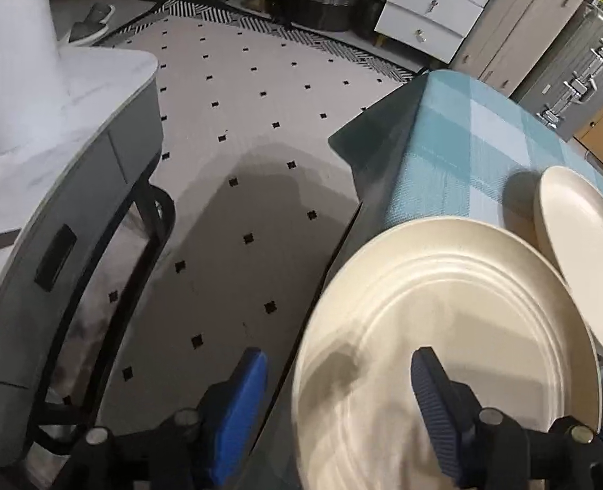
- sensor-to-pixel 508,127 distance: 285 mm
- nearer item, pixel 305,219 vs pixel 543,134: Pixel 543,134
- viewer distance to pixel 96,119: 299 mm
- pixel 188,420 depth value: 72 mm
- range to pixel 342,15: 1146 mm
